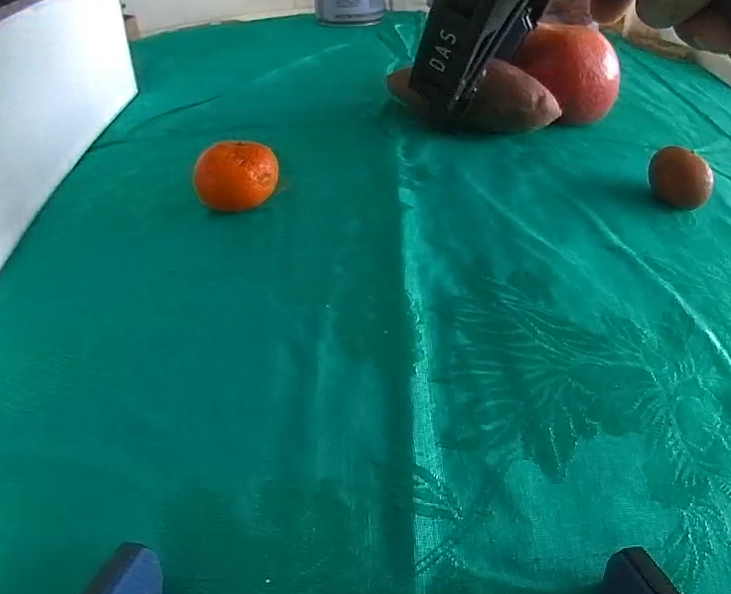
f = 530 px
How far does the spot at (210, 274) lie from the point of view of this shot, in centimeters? 17.4 cm
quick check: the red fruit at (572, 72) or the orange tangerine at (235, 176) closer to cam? the orange tangerine
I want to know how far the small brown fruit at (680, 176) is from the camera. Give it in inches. 7.8 in
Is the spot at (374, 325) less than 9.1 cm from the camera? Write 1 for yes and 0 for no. 0
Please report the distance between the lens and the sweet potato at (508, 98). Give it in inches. 9.0 in
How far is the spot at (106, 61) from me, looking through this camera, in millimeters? 277 mm
